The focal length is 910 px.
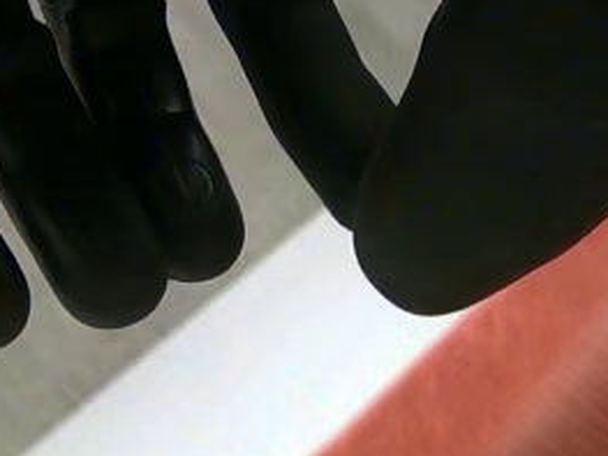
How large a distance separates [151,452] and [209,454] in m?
0.062

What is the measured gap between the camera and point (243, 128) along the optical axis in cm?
73.2

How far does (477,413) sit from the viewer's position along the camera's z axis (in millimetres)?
382

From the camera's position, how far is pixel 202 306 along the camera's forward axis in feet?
2.403

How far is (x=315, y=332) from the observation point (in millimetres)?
574

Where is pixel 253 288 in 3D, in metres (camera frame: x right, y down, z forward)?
(-0.040, 0.047, 0.702)

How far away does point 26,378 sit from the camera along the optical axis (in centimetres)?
68.9

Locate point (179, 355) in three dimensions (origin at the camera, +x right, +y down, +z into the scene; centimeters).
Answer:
(-9.5, 9.6, 67.5)

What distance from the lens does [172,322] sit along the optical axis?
0.726 meters

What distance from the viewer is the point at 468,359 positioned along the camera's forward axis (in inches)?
15.94

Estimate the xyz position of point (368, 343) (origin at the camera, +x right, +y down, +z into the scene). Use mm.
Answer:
(36, 67, 521)

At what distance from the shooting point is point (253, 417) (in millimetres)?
522

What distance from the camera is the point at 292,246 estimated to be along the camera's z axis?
28.91 inches
